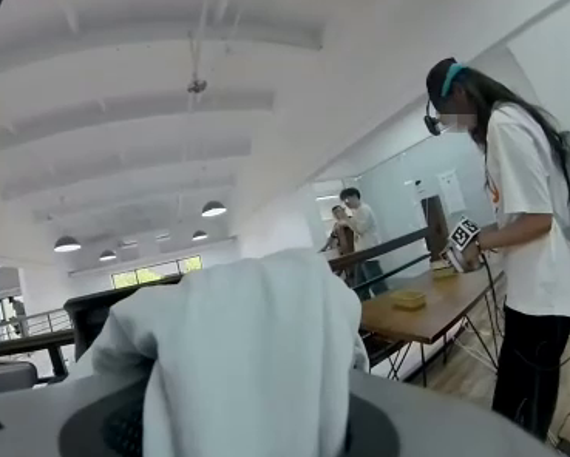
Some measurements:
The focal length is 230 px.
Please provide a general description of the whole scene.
The photo shows a bright indoor space with a white ceiling, and a pale garment is draped in the foreground. On the right, a person in a white T-shirt and a dark cap stands at a wooden table with yellow containers on it. Other people can be seen in the background.
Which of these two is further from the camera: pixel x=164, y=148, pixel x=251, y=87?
pixel x=164, y=148
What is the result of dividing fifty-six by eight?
Fifty-six divided by eight equals seven.
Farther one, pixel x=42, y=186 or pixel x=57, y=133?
pixel x=42, y=186
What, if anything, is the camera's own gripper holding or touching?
The camera's own gripper cannot be clearly seen in this view, so nothing can be seen being held or touched by it.
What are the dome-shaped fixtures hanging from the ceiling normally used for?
Lighting a room
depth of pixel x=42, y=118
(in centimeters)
209
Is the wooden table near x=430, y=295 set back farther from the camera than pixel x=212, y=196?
No.
